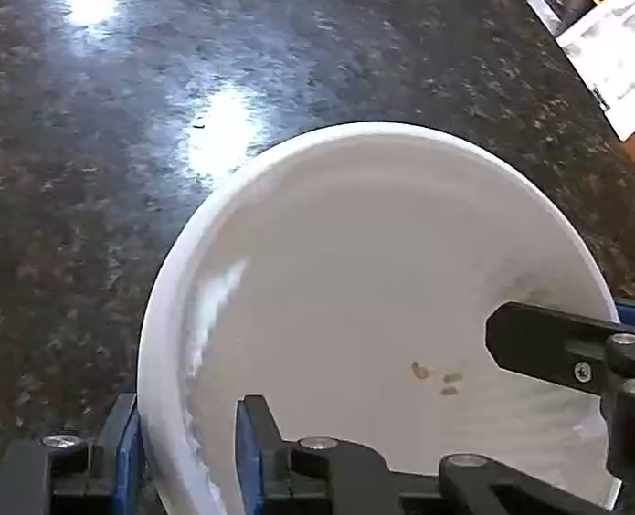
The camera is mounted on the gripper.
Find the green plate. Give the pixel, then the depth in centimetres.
not in this picture
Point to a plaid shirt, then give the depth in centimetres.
plaid shirt not visible
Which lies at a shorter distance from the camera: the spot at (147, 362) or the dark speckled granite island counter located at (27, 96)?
the spot at (147, 362)
